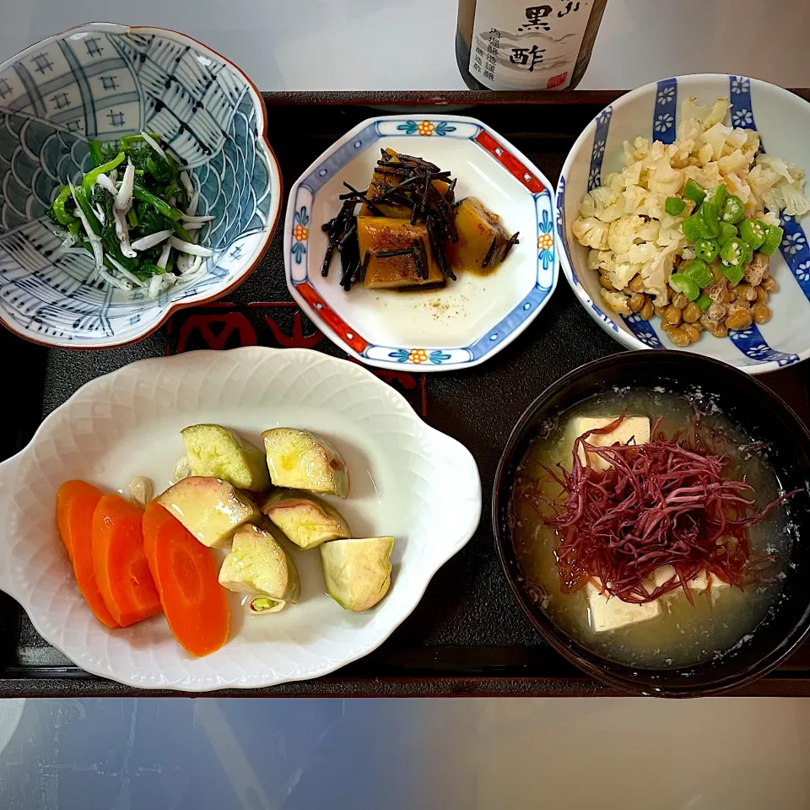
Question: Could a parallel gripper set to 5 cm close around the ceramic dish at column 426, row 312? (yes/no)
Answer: no

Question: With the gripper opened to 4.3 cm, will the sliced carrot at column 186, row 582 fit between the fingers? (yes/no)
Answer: yes

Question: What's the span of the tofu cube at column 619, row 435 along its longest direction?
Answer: roughly 3.1 cm

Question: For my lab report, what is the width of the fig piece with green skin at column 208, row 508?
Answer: roughly 2.7 cm

